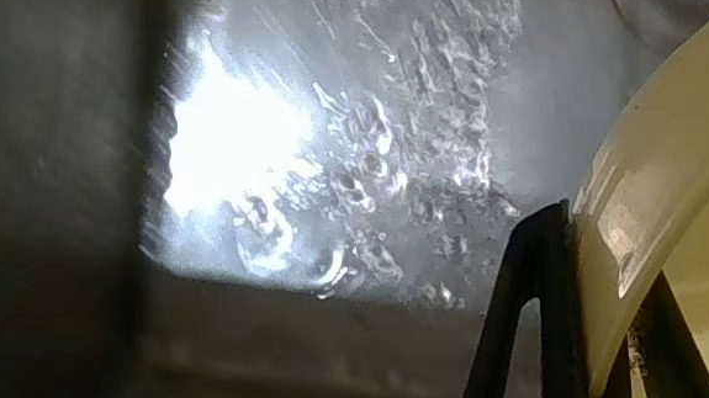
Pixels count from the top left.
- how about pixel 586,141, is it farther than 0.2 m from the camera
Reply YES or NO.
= YES
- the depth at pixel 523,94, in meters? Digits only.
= 0.403
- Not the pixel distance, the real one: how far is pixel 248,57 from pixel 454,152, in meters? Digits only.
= 0.109
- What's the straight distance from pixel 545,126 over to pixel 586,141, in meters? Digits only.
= 0.024
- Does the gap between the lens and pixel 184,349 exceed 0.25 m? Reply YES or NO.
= YES
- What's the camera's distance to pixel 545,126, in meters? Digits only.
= 0.408
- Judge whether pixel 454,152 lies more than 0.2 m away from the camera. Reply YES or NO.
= YES
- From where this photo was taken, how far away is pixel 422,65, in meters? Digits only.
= 0.396
